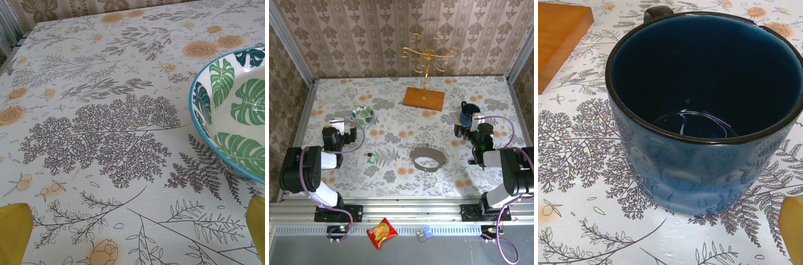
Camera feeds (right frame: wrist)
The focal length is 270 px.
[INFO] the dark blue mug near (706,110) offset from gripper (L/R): 4.5 cm to the right
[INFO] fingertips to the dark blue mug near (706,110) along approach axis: 10.3 cm
